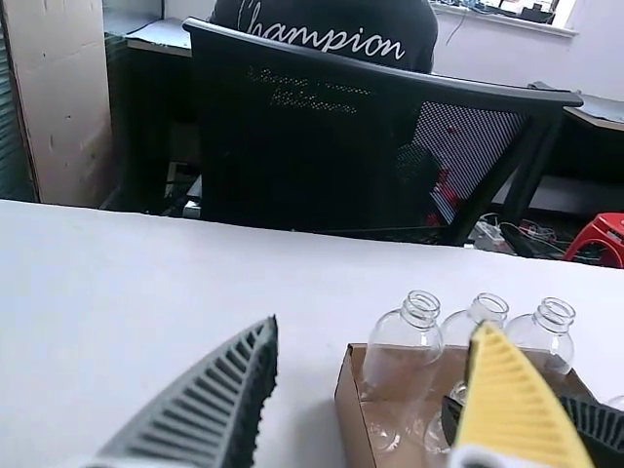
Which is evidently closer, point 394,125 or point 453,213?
point 394,125

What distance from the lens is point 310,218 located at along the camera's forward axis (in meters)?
0.68

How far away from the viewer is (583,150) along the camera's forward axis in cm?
203.3

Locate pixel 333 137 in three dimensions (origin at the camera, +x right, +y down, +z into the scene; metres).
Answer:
(0.028, -0.124, 0.566)

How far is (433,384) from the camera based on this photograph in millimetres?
282

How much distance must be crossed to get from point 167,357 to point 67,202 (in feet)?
3.14

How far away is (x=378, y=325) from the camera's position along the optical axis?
25.2 centimetres

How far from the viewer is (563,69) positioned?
6.782 ft

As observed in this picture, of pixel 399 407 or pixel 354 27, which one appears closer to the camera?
pixel 399 407

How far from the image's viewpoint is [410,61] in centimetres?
78.8

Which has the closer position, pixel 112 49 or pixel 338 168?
pixel 338 168

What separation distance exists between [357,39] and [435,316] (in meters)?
0.63

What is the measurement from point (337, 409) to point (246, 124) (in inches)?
15.56

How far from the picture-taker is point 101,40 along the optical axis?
1214mm

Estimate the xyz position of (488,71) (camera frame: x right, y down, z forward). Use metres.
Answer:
(0.821, -0.755, 2.054)

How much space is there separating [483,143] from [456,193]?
10.2 centimetres

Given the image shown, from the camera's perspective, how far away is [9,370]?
0.29 meters

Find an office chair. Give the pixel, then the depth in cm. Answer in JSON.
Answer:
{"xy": [322, 128], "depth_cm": 55.6}
